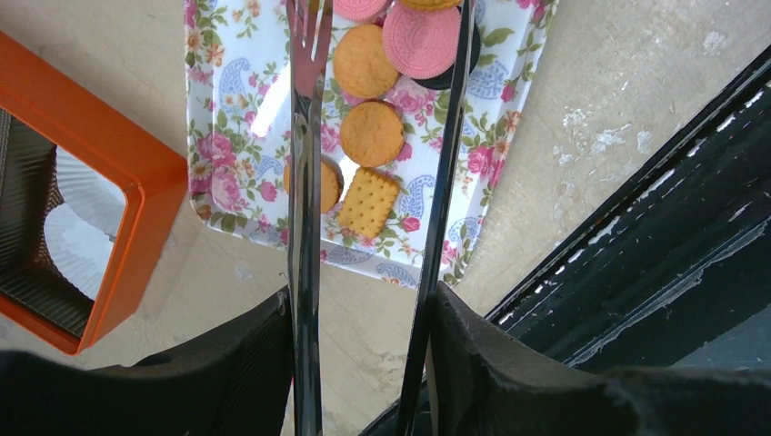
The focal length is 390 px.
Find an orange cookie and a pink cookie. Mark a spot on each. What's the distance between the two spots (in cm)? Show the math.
Orange cookie: pixel (365, 72), depth ≈ 23.6 cm
Pink cookie: pixel (421, 34), depth ≈ 21.0 cm
Difference in the image plane ≈ 3.4 cm
Depth difference = 23.6 − 21.0 = 2.6 cm
Distance = √(difference in the image plane² + depth difference²) = √(3.4² + 2.6²) = 4.3 cm
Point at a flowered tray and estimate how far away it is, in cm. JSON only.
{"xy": [236, 32], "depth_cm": 25.0}
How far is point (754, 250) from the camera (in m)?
0.24
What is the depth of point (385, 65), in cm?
23.2
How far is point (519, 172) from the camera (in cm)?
25.4
